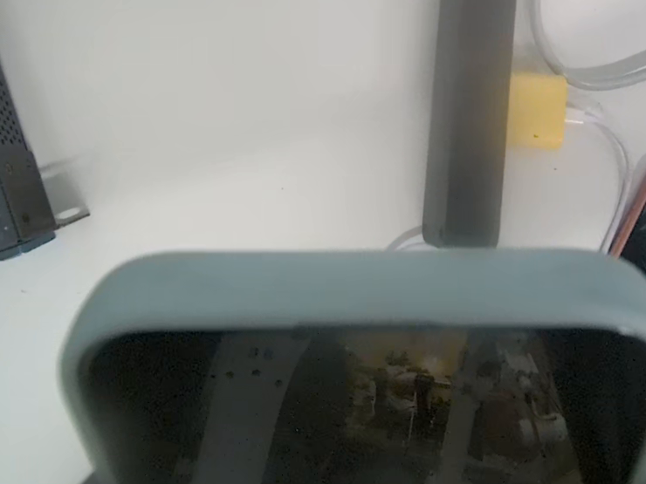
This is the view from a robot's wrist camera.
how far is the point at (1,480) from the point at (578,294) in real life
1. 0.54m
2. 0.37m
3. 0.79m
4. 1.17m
2
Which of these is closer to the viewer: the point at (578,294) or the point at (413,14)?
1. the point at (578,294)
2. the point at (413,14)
1
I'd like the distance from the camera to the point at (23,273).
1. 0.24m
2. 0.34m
2
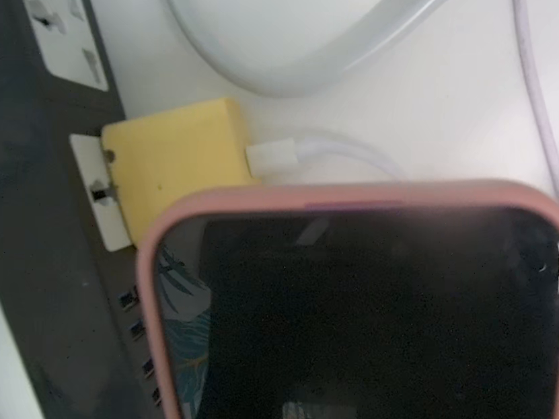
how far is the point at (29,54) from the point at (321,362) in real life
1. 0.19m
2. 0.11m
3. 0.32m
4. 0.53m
2
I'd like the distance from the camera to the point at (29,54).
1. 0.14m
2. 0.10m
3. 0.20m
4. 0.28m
1
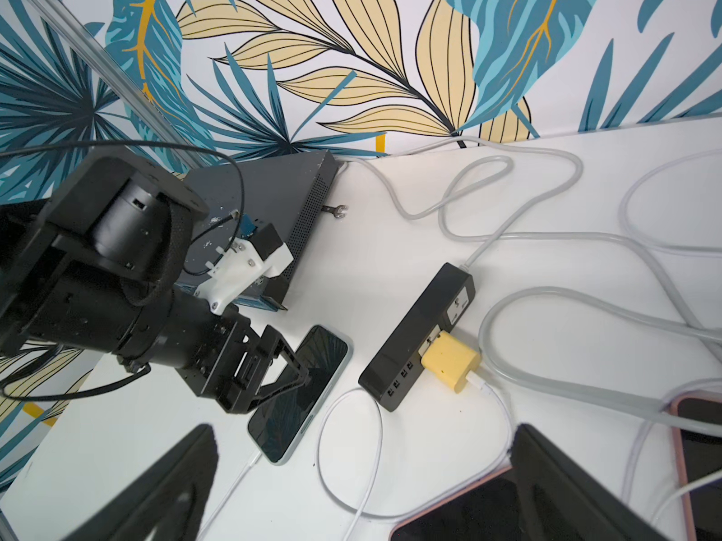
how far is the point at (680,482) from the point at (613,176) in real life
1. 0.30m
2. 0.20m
1
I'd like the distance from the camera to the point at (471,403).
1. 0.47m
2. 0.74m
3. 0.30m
3
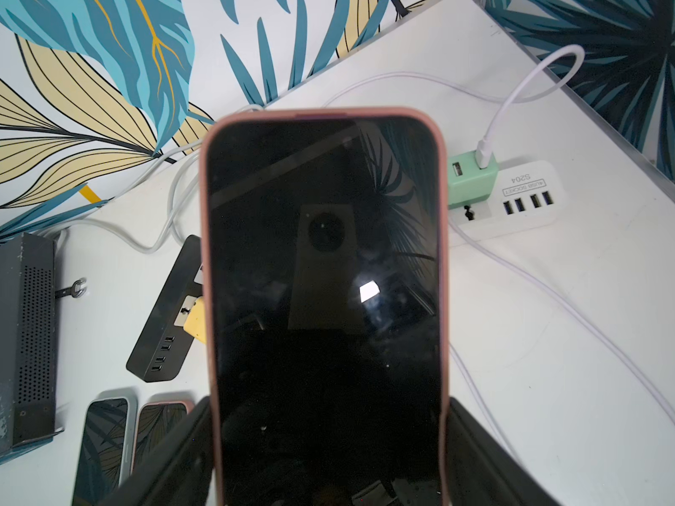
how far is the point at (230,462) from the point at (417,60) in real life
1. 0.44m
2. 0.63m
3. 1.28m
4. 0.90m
1
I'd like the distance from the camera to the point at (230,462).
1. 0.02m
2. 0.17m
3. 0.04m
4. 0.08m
4
